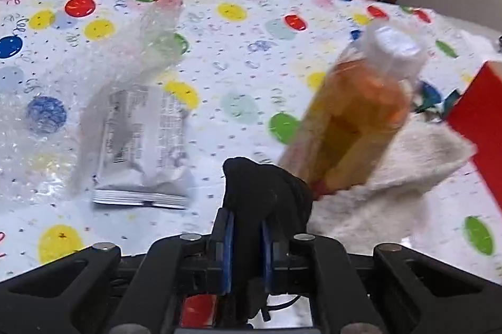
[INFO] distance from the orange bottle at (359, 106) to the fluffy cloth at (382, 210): 10.0 centimetres
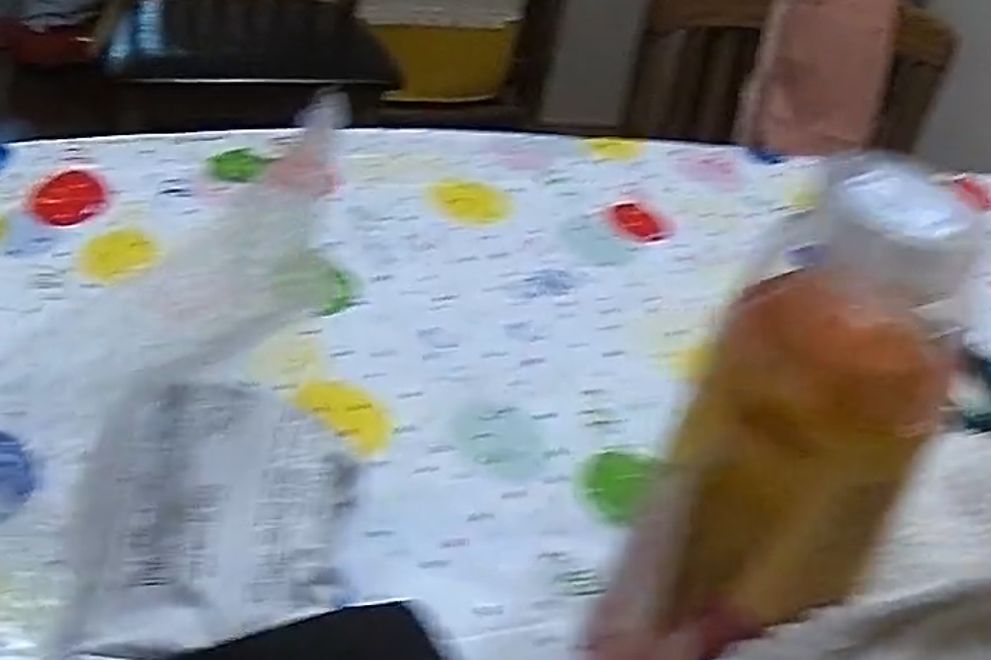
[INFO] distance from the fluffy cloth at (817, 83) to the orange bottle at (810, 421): 101.6 centimetres
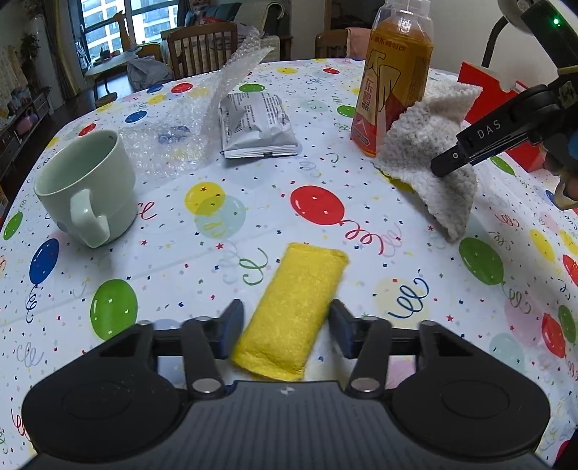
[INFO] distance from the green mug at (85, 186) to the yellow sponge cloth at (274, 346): 15.8 centimetres
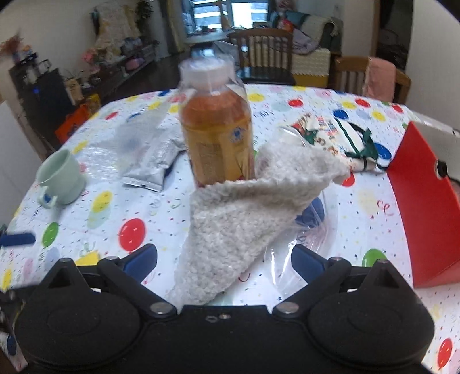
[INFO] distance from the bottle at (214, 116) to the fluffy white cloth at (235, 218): 9.4 centimetres
